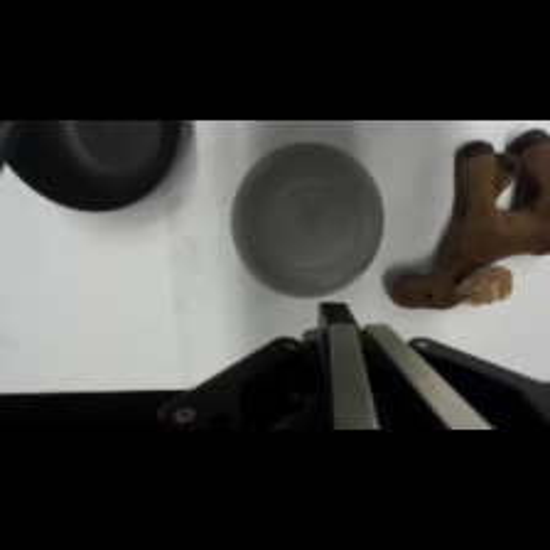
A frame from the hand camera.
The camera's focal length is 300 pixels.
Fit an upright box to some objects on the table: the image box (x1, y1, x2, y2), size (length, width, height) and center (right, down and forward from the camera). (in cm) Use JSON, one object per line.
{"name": "gray bowl", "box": [231, 142, 385, 297], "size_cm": [15.6, 15.4, 6.2], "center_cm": [3.3, -5.8, 32.0]}

